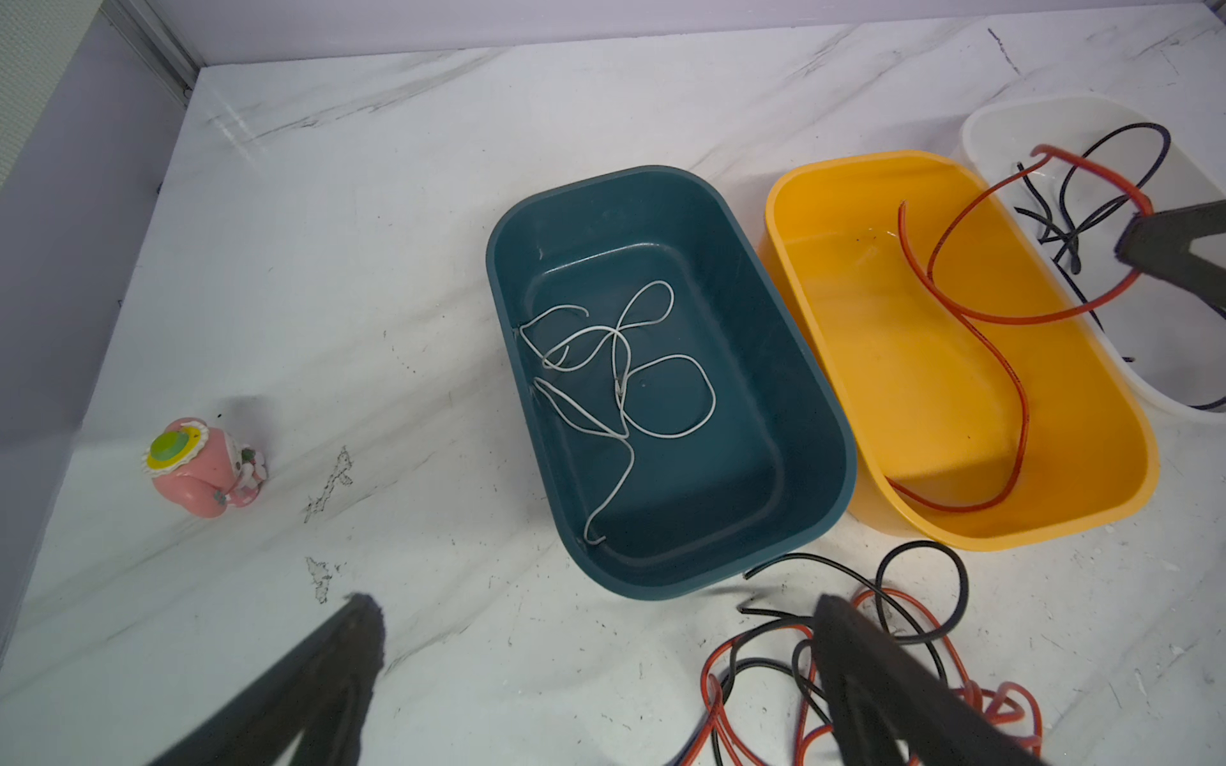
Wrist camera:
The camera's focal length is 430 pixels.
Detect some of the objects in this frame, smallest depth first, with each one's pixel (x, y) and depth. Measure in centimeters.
- pink toy: [200, 468]; 23.6 cm
- dark teal plastic bin: [773, 468]; 28.4 cm
- yellow plastic bin: [930, 410]; 30.3 cm

